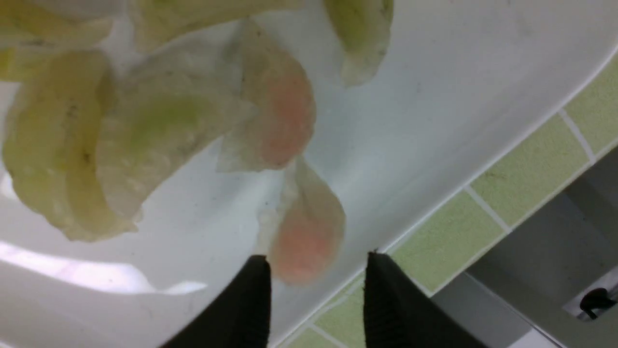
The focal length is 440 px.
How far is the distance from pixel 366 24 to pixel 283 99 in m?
0.03

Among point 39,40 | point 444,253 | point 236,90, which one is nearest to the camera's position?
point 39,40

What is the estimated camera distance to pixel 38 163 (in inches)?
4.52

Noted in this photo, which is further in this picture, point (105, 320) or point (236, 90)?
point (105, 320)

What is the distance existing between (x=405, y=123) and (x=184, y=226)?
0.285 feet

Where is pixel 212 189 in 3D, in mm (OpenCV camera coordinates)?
(-34, 3, 150)

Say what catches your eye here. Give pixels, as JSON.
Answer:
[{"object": "pinkish dumpling", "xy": [306, 231]}]

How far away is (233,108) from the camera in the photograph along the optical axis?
5.03 inches

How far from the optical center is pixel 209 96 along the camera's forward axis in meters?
0.12

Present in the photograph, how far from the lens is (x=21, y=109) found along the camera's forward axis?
114 mm

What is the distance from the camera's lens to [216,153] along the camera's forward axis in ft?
0.46

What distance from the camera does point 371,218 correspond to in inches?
6.69

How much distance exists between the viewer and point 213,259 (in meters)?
0.17

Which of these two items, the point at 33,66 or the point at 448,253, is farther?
the point at 448,253

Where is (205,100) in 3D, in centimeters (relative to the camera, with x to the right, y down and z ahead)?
(-3.0, -2.3, 12.5)

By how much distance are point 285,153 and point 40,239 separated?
0.09 m

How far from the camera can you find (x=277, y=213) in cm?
15.5

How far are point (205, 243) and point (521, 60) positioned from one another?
0.13 meters
